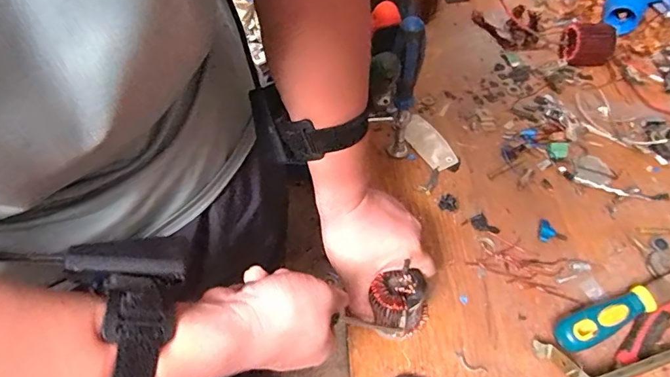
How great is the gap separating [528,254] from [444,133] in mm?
197

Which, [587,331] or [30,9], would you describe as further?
[587,331]

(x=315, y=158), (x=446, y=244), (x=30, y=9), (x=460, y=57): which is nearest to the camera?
(x=30, y=9)

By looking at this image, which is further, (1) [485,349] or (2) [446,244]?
(2) [446,244]

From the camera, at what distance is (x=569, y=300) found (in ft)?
1.57

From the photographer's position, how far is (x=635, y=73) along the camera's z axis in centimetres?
69.2

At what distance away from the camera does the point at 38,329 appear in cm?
21.6

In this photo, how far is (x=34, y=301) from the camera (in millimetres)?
223

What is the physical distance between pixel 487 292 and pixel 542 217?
123 mm

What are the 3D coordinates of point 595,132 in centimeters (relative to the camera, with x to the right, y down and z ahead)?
(34.4, -7.3, 62.0)

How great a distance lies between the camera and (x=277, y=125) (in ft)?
1.31

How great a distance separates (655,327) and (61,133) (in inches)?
20.46

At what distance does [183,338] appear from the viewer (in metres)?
0.26

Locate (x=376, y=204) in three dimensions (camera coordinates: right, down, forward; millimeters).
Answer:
(38, 15, 430)

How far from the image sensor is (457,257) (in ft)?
1.69

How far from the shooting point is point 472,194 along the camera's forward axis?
56.1 cm

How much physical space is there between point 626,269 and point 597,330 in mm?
112

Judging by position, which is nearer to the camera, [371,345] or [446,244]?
[371,345]

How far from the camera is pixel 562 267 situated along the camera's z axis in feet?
1.65

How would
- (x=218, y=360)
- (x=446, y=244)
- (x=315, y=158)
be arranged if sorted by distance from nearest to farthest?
(x=218, y=360)
(x=315, y=158)
(x=446, y=244)

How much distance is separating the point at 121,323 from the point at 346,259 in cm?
21.3

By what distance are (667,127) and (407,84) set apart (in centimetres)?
36.4

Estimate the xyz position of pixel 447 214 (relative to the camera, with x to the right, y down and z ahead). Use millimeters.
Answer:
(131, 31, 546)
